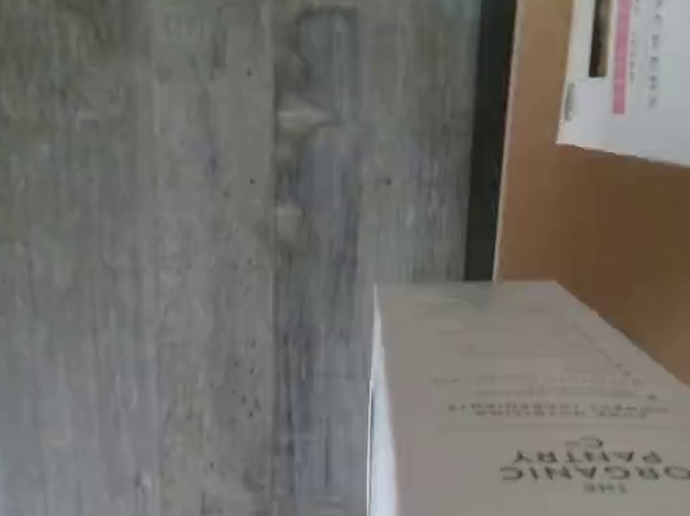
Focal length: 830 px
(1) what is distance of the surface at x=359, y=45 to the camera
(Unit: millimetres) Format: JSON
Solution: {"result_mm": 386}
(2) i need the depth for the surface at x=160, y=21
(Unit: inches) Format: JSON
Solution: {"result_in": 14.8}
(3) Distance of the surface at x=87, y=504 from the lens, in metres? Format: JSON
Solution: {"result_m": 0.419}
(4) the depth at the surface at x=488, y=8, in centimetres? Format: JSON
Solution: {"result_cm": 38.7}
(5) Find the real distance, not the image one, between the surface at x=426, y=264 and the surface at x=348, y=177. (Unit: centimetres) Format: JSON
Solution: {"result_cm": 5.8}
